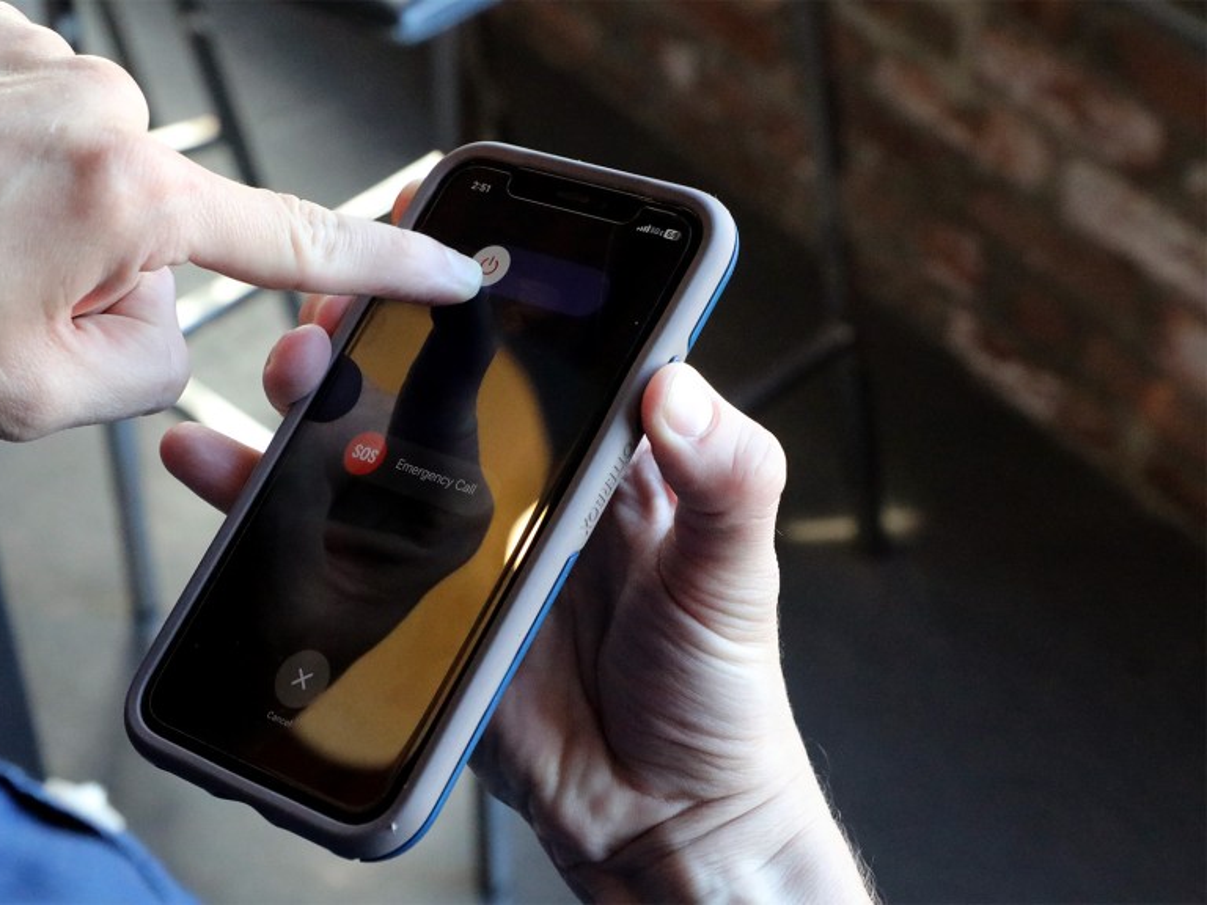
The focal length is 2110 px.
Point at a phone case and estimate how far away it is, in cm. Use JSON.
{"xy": [535, 572], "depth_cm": 39.4}
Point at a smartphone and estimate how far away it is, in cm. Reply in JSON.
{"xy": [429, 501], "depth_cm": 41.3}
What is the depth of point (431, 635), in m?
0.40
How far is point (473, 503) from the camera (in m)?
0.41
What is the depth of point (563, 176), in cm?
42.6
